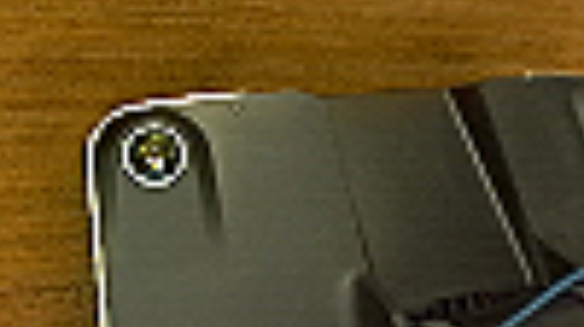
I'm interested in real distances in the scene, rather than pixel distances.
distance from the point at (236, 201) to the point at (382, 49): 39 cm.
the point at (382, 49) depth: 76 cm.
depth at the point at (277, 160): 50 cm.
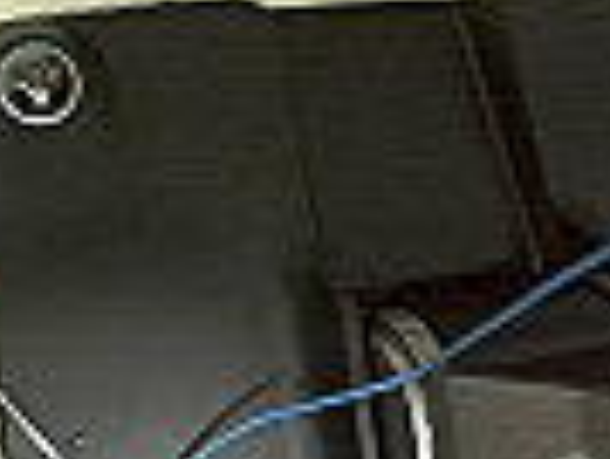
distance from the point at (202, 147) to the point at (243, 400): 17 cm.
the point at (243, 400) depth: 39 cm.
depth at the point at (291, 339): 41 cm.
